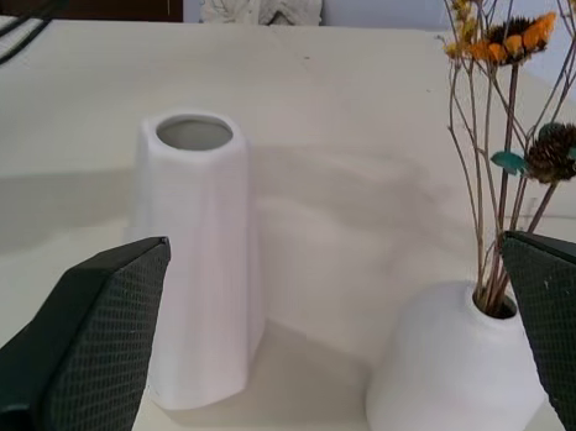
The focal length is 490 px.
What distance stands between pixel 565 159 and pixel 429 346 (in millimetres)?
95

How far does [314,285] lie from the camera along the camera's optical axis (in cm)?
34.1

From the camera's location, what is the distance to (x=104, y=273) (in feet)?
0.245

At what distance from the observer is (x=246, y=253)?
209 millimetres

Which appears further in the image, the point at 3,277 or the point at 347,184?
the point at 347,184

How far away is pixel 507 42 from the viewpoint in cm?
18.9

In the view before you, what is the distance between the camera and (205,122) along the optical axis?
0.200 metres

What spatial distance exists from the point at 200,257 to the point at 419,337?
0.103 m

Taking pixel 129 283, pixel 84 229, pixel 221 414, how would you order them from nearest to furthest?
1. pixel 129 283
2. pixel 221 414
3. pixel 84 229

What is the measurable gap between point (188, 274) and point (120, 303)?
0.126m

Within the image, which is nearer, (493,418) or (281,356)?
(493,418)

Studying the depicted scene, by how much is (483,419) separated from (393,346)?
0.049m

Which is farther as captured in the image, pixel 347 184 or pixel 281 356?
pixel 347 184

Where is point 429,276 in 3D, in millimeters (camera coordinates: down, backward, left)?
(46, -371, -108)

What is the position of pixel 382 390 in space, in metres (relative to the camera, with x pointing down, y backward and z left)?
(0.089, -0.246, -0.048)

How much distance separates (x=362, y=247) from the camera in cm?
38.2

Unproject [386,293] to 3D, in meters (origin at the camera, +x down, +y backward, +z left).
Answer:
(0.055, -0.348, -0.070)

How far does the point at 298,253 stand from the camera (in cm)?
36.5

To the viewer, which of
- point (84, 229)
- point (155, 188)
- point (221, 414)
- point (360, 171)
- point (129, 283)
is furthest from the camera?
point (360, 171)

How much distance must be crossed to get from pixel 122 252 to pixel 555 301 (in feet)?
0.252

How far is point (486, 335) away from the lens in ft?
0.659

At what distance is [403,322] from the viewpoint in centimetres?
22.7
